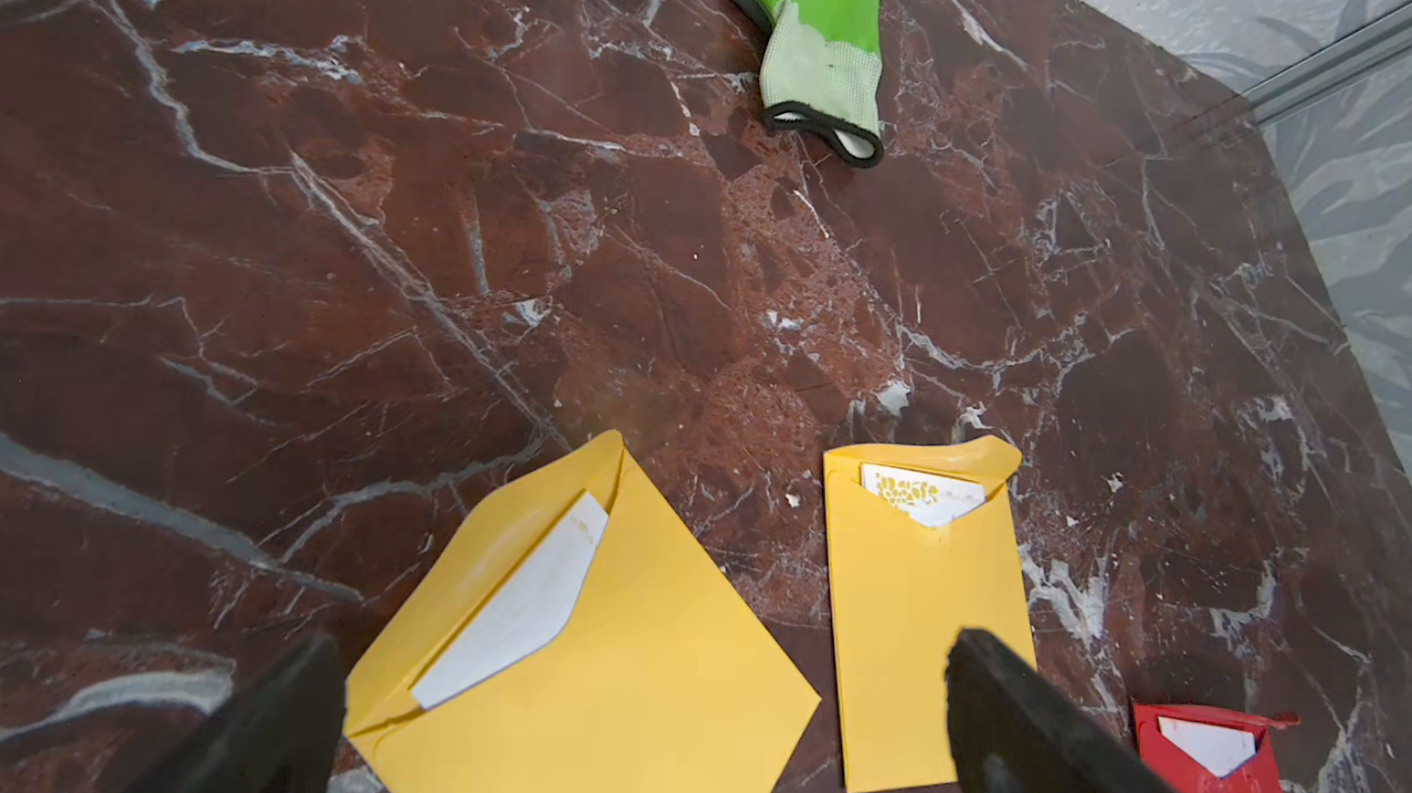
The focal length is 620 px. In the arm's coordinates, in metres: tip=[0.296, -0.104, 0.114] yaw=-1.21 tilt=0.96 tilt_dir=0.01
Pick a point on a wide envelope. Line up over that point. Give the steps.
Wide envelope: at (613, 755)
Spot straight below the gripper: (494, 637)
Gap right in the image ~ 0.040 m
Gap up in the image ~ -0.030 m
Image right, in the arm's axes = (cos(yaw), sin(yaw)) = (cos(-1.21), sin(-1.21)) = (0.353, -0.936)
Image up, in the arm's axes = (-sin(yaw), cos(yaw)) = (0.936, 0.353)
Move = gap right * image right + gap up * image up = 0.040 * (0.353, -0.936) + (-0.030) * (0.936, 0.353) = (-0.014, -0.048) m
Target = tip + move = (0.296, -0.104) + (-0.014, -0.048) = (0.282, -0.152) m
Length of the move = sqrt((-0.014)**2 + (-0.048)**2) = 0.050 m
Lined up before moving (within 0.02 m)? 0.050 >= 0.02, so no
